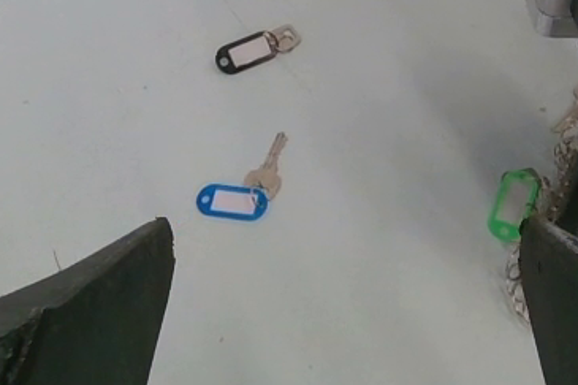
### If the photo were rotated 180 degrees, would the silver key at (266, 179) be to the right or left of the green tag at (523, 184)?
right

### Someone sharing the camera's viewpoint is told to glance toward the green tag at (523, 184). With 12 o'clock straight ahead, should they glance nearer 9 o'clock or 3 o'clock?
3 o'clock

